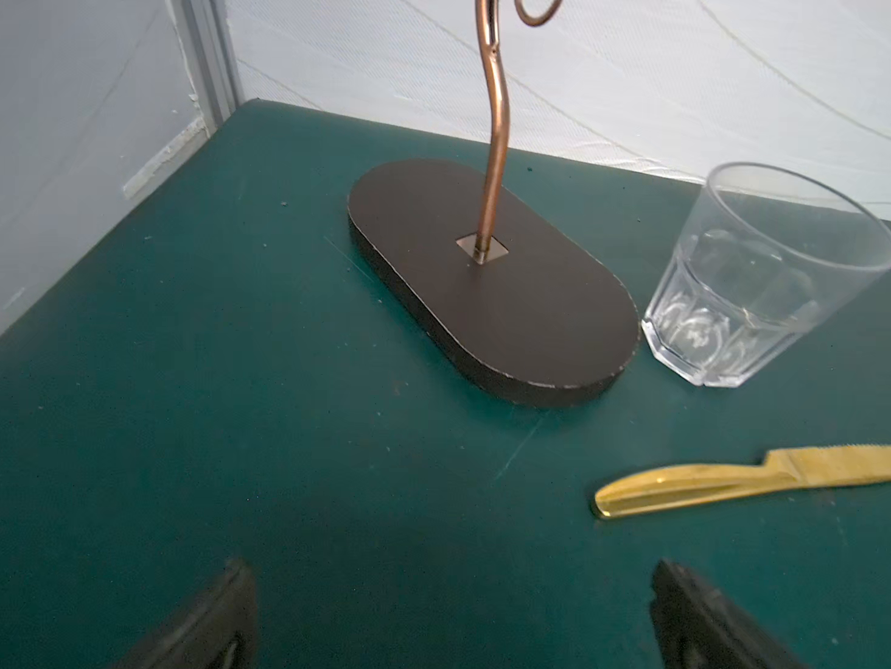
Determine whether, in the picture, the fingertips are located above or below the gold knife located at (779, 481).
below
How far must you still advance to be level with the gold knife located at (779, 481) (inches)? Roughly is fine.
4
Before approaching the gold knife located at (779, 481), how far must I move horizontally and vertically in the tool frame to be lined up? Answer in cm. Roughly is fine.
15 to the right, 5 down
